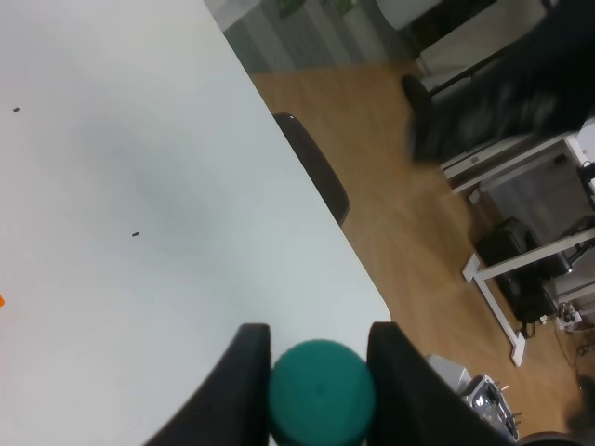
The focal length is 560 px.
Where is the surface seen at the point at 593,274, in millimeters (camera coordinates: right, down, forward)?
(1818, 338, 3492)

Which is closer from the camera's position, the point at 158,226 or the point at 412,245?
the point at 158,226

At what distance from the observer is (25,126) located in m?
0.350

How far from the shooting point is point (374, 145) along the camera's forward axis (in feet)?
8.825

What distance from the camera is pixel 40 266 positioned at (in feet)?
1.046

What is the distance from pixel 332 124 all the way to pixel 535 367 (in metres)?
1.816

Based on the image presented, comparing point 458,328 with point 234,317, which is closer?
point 234,317

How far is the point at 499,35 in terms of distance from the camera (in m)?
3.616

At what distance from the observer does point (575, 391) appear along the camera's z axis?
133.21 inches

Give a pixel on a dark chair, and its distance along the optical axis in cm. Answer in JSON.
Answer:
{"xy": [316, 167], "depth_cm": 105.1}

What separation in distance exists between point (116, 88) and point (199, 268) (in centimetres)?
14.7

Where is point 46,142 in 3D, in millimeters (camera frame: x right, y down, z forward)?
(-156, -48, 357)

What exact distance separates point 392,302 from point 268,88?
39.17 inches

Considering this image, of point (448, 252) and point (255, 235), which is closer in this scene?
point (255, 235)

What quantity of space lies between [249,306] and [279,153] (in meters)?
0.173

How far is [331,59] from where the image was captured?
8.927ft

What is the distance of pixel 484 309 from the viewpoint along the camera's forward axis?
9.356 feet

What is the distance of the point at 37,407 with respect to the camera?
289 millimetres
